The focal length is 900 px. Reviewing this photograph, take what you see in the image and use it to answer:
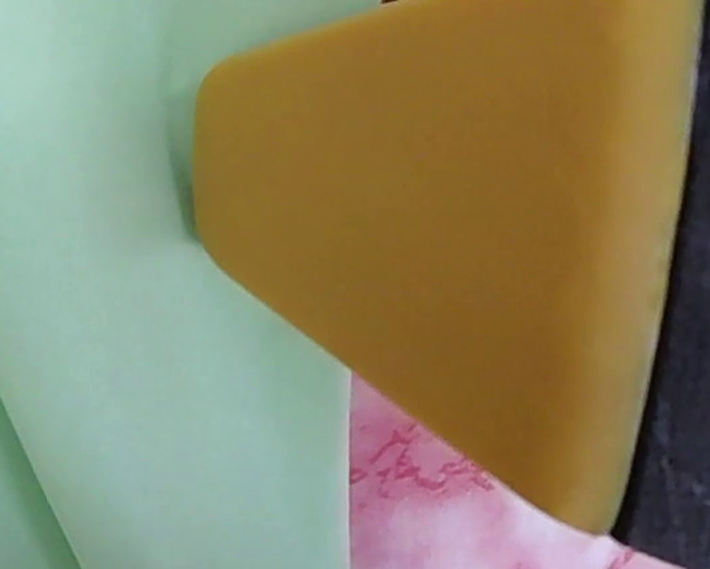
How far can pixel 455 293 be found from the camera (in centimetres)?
5.5

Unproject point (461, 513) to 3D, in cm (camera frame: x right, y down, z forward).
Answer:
(1.2, 2.6, 9.9)

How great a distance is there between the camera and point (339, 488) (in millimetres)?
86

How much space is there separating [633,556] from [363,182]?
8.6cm

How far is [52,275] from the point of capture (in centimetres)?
6.9

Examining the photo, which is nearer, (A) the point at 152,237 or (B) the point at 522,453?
(B) the point at 522,453

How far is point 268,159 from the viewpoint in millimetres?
65

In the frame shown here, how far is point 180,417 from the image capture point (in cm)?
7.6

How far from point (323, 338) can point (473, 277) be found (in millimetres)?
14

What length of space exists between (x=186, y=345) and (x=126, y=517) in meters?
0.015

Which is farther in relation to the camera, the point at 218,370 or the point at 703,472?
the point at 218,370

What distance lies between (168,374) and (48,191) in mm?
19

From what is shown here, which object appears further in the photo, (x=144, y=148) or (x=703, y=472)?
(x=144, y=148)

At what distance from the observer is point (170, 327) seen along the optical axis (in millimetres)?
75

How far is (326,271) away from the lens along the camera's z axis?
0.063m

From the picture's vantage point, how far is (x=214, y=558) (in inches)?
3.05

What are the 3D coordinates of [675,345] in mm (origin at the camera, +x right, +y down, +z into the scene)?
(18, 3, 48)

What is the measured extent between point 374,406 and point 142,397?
27mm

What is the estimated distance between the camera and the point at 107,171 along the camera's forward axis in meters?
0.071

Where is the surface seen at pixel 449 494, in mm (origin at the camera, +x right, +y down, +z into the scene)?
(10, 23, 98)

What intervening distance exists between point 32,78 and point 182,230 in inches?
0.72
